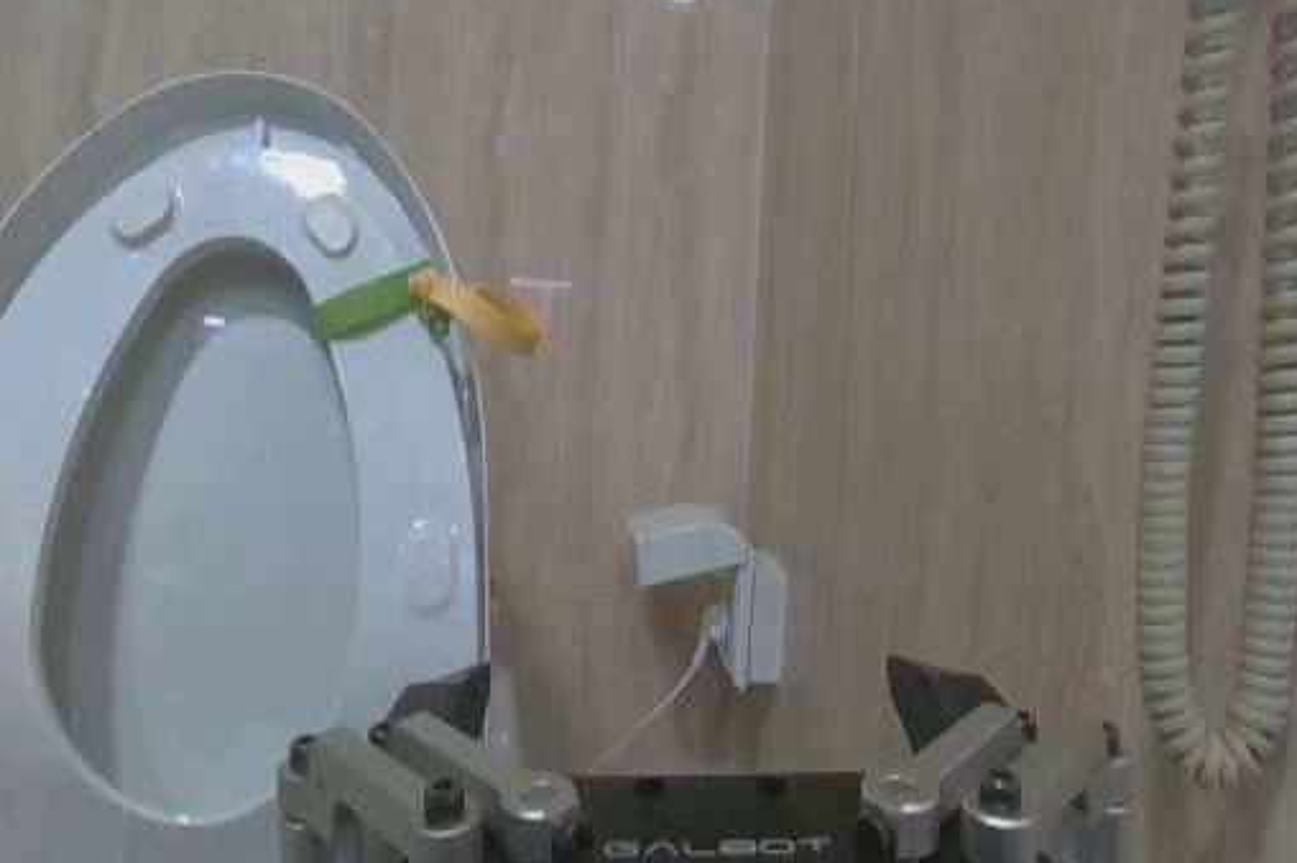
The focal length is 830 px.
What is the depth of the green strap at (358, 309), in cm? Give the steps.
Real size: about 7.1 cm
Endpoints: (314, 327), (409, 290)
Size in pixels = sqrt((409 - 314)^2 + (327 - 290)^2) = 102 px
Depth = focal length * real size / size in pixels = 830 * 7.1 / 102 = 57.8 cm
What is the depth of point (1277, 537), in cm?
29.4
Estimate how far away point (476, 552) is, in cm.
57.2
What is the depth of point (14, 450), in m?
0.542
